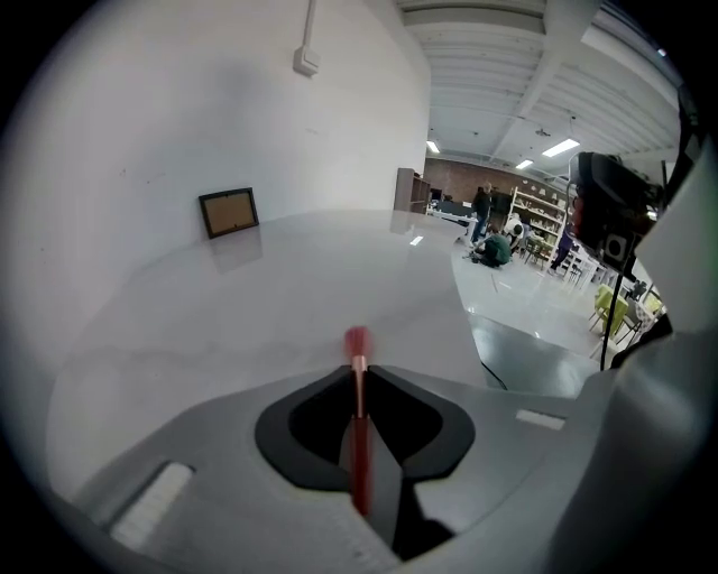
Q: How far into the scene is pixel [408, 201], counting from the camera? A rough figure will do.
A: Estimated at 1351 mm.
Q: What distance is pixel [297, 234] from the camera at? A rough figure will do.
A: Estimated at 387 mm.
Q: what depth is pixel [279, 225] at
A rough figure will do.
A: Somewhere near 458 mm.
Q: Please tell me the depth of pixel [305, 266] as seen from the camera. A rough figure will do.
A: Depth: 252 mm.
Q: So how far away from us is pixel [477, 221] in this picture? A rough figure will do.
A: Roughly 3292 mm from the viewpoint.
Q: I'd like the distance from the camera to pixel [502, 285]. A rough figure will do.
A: Maybe 2253 mm.
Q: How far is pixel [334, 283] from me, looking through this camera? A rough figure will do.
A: I'd say 217 mm.
